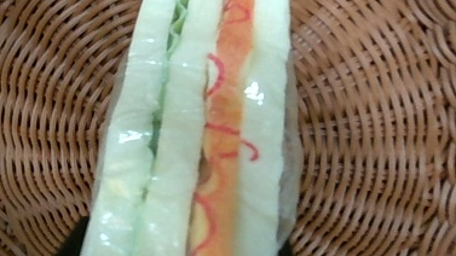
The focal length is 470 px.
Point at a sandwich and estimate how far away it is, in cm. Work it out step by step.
Location: (197, 155)
Edges: (103, 138), (299, 177)
Span in pixels = sqrt((299 - 103)^2 + (177 - 138)^2) = 200 px
Physical span ≈ 5.5 cm
Depth = focal length * physical span / span in pixels = 470 * 5.5 / 200 = 12.9 cm
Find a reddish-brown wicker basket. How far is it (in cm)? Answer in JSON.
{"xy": [433, 94], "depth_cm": 19.8}
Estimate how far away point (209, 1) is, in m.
0.152
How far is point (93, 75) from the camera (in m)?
0.215
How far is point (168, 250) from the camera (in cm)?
11.2
